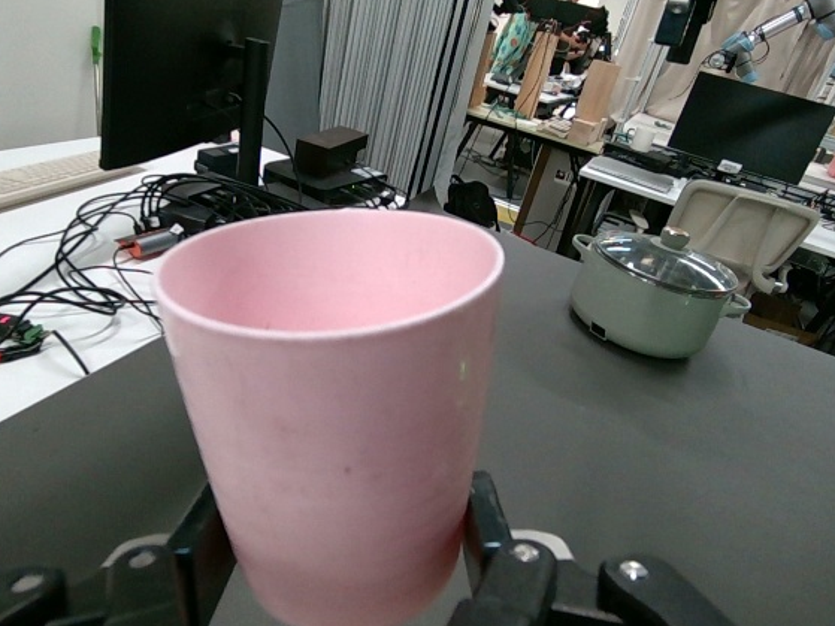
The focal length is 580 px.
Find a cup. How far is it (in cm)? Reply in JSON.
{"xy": [326, 520], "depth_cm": 10.9}
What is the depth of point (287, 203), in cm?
109.1
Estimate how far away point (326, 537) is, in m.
0.112
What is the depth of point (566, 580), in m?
0.114
